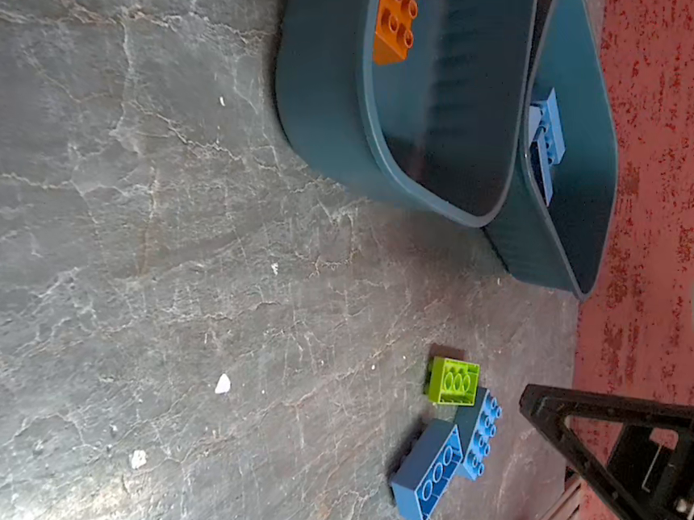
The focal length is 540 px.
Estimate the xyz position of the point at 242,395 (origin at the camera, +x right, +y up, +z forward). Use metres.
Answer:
(-0.052, -0.062, 0.263)

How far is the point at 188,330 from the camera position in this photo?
235 millimetres

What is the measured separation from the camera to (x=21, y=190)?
6.94 inches

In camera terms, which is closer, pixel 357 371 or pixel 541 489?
pixel 357 371

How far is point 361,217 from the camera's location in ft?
1.09

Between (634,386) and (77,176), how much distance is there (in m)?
0.78

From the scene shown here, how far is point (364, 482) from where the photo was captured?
354 mm

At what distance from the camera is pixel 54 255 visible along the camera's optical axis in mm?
186

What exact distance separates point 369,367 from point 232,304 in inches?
4.94

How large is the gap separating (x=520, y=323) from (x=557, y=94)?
20.9 cm

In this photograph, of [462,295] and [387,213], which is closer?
[387,213]

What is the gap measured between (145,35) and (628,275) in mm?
731

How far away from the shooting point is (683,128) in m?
0.73

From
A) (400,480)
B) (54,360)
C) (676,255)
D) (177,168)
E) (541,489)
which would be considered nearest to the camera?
(54,360)

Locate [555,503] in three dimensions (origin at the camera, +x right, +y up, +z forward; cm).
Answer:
(26.4, -29.2, 71.2)

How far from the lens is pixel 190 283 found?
23.4cm

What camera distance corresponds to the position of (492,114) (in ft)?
1.13

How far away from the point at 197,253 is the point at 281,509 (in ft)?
0.47

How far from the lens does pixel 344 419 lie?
1.088 ft

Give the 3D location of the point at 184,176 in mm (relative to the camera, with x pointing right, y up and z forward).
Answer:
(-69, 33, 227)

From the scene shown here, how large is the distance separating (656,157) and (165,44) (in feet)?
2.36

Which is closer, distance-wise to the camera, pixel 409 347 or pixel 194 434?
pixel 194 434

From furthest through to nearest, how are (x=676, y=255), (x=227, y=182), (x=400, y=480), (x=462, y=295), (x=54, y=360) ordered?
1. (x=676, y=255)
2. (x=462, y=295)
3. (x=400, y=480)
4. (x=227, y=182)
5. (x=54, y=360)
